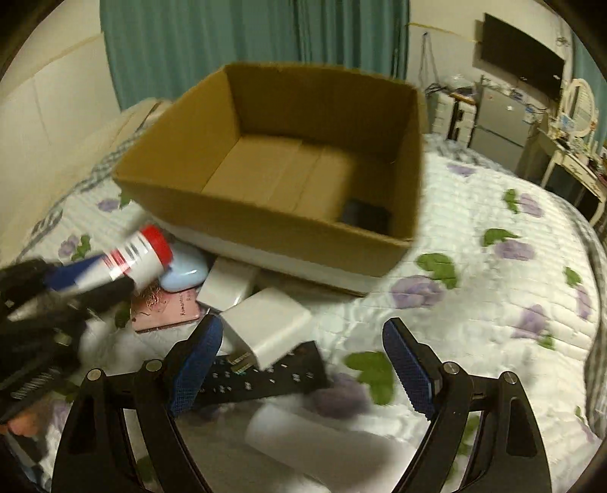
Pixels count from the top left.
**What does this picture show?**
It shows robot grippers working near an open box and an assortment of small items on a bed.

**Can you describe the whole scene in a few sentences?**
An open cardboard box sits on a quilted bedspread with a floral pattern, with several small objects lying in front of it. Two black grippers are in view, one at the bottom and one at the left near a bottle. In the background there are curtains, a wall-mounted screen, a small fridge and a dressing table with a mirror.

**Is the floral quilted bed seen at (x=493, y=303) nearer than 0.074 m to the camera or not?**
no

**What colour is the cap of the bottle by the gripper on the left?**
The cap is red.

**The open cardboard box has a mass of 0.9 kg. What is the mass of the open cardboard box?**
The open cardboard box has a mass of 0.9 kg.

